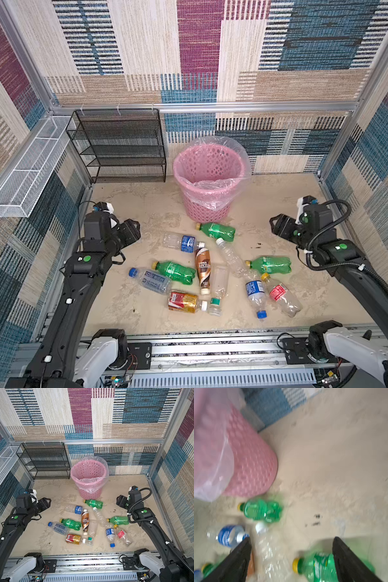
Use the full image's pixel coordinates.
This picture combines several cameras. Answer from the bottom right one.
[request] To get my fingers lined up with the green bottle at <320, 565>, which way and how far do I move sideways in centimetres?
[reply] Right by 5.4cm
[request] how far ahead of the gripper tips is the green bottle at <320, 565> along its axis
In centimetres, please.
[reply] About 5.6cm
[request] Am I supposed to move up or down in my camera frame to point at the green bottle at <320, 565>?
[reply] Down
